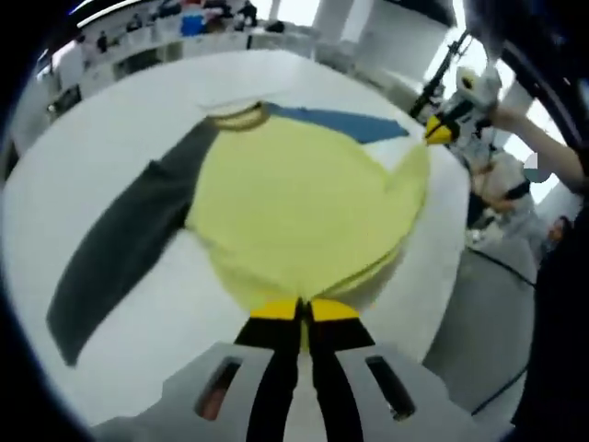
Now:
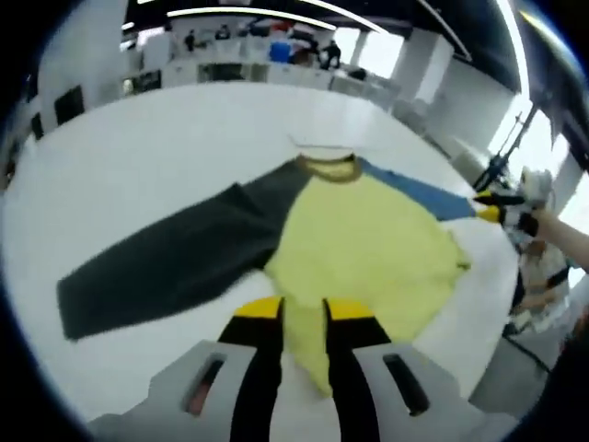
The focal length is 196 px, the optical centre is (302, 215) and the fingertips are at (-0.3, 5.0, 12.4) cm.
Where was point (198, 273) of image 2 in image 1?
[135, 250]
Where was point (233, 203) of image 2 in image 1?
[151, 180]
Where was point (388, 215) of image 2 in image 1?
[300, 148]
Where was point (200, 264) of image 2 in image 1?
[135, 242]
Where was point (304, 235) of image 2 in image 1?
[215, 185]
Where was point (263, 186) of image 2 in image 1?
[175, 153]
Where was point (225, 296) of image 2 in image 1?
[159, 263]
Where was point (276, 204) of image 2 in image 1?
[188, 166]
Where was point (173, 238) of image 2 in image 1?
[111, 231]
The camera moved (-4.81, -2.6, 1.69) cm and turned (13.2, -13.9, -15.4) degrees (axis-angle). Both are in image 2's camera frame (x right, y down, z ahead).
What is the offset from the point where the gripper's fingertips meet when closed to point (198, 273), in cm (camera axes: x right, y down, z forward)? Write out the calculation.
Same point in image 1: (135, 250)
Lens distortion: too large to triangulate
Depth by eye ≈ 17.4 cm
Right of the camera ≈ -10.6 cm
Down from the camera ≈ 5.9 cm
From the fingertips = (right, down, depth) - fingertips = (-10.6, 5.9, 17.4) - (-0.3, 5.0, 12.4) = (-10.3, 0.9, 5.0) cm
Would closing now pinch that exact spot? no
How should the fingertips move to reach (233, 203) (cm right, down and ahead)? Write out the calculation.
Same point in image 1: (151, 180)
Lens distortion: too large to triangulate
Depth by eye ≈ 24.6 cm
Right of the camera ≈ -9.0 cm
Down from the camera ≈ -1.5 cm
From the fingertips = (right, down, depth) - fingertips = (-9.0, -1.5, 24.6) - (-0.3, 5.0, 12.4) = (-8.7, -6.5, 12.2) cm
Would closing now pinch that exact spot? no
